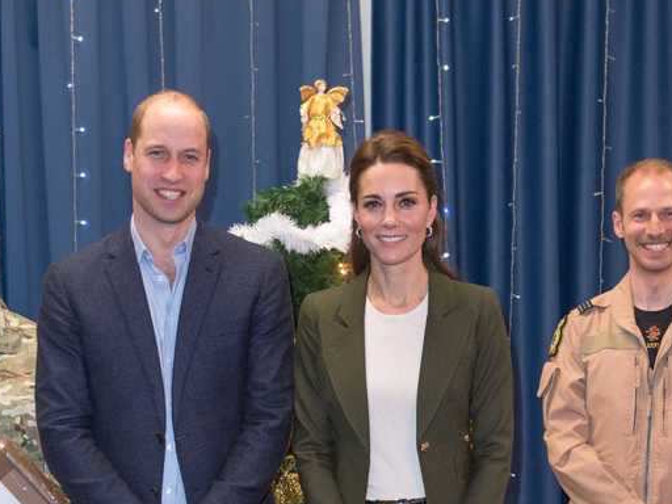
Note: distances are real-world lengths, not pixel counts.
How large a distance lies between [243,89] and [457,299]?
2.18 m

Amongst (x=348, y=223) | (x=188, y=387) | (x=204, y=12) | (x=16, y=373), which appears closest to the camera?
(x=188, y=387)

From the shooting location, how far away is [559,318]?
15.0 feet

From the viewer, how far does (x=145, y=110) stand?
245 cm

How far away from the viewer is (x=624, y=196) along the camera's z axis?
303 centimetres

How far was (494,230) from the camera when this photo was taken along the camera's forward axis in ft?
14.9

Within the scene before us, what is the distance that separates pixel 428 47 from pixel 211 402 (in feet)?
8.38

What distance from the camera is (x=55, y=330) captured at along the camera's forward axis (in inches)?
92.6

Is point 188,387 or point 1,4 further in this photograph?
point 1,4

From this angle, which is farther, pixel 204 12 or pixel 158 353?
pixel 204 12

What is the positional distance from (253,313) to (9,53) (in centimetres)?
242

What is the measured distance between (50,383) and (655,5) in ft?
10.7

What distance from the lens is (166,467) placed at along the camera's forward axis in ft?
7.67

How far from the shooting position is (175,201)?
239 cm

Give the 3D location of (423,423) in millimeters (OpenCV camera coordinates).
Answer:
(205, 402, 2453)

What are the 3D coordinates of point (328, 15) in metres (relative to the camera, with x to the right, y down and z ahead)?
(-0.03, -1.02, 4.48)

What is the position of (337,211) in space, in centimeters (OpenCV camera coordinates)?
(1, -14, 373)

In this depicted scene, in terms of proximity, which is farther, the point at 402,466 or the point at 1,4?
the point at 1,4

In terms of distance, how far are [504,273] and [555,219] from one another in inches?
12.5

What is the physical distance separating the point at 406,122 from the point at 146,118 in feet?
7.38

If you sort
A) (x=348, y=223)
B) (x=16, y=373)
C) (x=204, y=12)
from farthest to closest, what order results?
1. (x=204, y=12)
2. (x=348, y=223)
3. (x=16, y=373)

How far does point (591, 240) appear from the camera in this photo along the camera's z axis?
455cm

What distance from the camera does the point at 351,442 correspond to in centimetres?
249
